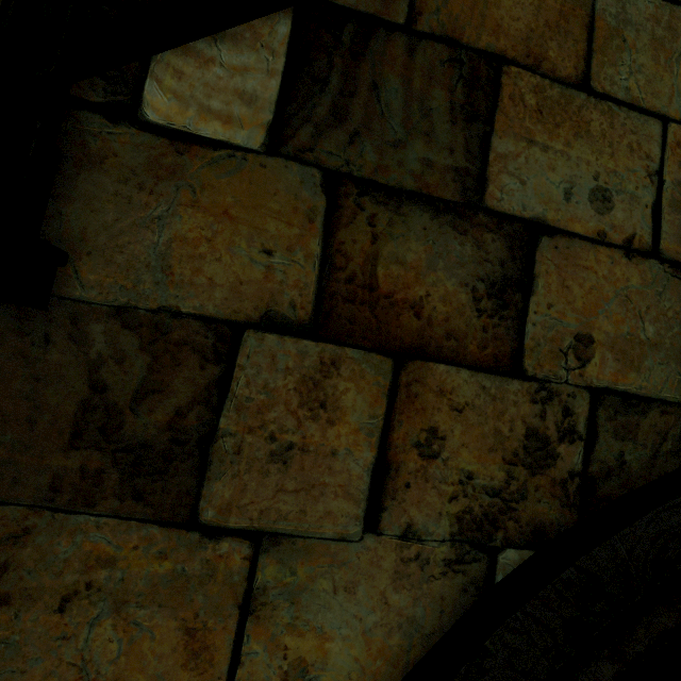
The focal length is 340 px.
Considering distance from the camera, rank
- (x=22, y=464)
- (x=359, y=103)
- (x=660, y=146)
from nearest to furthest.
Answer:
(x=22, y=464), (x=359, y=103), (x=660, y=146)

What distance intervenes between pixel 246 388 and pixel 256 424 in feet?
0.42

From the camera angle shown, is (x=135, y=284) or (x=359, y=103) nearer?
(x=135, y=284)

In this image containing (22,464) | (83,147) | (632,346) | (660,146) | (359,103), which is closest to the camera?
(22,464)

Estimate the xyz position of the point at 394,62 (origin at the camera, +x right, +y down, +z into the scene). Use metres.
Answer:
(0.22, -1.14, 1.39)

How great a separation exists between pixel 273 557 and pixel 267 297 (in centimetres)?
90

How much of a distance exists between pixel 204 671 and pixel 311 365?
1.05 metres

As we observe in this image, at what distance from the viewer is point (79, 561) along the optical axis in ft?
3.49

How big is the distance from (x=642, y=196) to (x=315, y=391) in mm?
1757

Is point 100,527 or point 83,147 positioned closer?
point 100,527

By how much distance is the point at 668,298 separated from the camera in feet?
5.16

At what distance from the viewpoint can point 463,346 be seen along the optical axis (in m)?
1.36

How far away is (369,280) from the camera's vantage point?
1.31 m

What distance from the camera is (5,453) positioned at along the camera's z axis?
1.05 m

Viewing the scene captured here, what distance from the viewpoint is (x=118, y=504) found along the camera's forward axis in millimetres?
1094

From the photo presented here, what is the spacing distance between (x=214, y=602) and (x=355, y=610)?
487 millimetres

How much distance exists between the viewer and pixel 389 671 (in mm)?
1215

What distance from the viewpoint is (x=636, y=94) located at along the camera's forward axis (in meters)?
1.62

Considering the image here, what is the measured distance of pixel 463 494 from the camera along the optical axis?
1.32m

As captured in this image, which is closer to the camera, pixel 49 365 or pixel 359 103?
pixel 49 365

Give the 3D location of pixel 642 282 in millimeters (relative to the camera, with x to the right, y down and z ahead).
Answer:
(1372, -264, 1549)

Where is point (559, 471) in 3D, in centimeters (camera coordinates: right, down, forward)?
(90, 54, 140)

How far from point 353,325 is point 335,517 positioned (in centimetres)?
70
